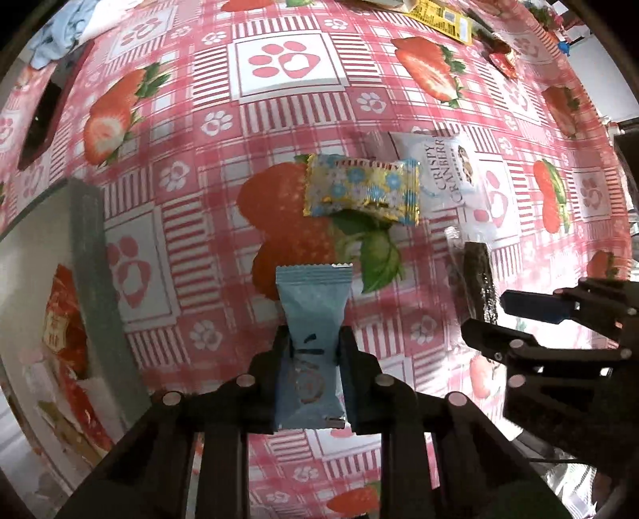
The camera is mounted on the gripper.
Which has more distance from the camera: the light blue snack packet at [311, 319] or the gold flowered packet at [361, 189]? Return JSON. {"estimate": "gold flowered packet"}
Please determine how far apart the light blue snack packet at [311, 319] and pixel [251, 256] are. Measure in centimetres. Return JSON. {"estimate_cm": 5.0}
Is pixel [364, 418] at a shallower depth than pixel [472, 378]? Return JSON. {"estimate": true}
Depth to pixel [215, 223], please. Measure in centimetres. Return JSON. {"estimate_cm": 12.9}
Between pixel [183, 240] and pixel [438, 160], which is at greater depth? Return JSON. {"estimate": "pixel [438, 160]"}
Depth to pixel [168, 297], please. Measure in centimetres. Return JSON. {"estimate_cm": 12.7}
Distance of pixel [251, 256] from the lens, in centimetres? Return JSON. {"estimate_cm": 13.3}
